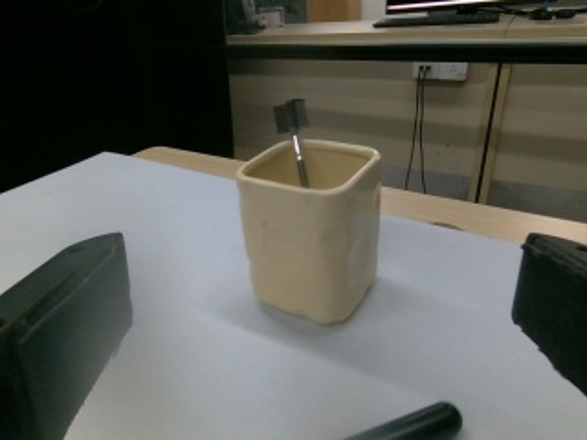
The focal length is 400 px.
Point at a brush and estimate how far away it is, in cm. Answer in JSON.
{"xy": [290, 112], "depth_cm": 30.0}
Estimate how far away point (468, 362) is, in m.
0.25
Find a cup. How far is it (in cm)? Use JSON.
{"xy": [310, 226], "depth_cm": 23.9}
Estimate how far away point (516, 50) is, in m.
0.89
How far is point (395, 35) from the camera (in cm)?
130.1
